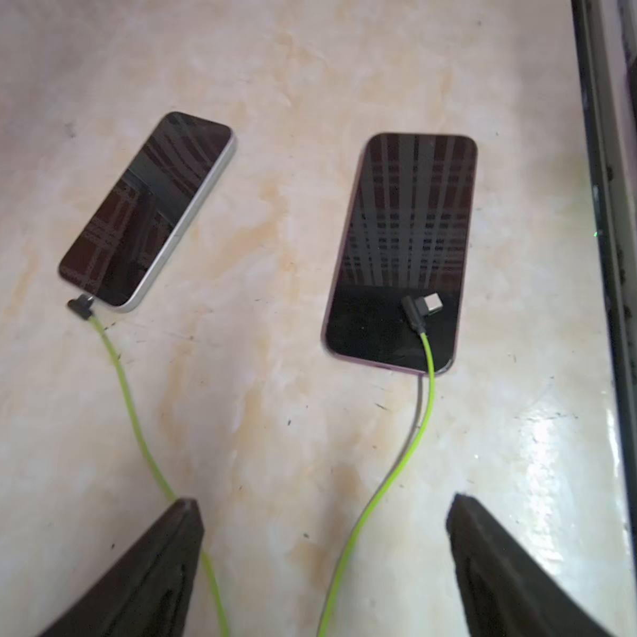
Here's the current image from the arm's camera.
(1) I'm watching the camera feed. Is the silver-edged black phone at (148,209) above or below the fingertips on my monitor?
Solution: Above
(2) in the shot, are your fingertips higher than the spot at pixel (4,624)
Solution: Yes
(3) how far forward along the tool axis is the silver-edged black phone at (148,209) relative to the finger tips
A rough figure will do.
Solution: 20 cm
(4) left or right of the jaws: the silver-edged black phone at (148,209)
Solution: Left
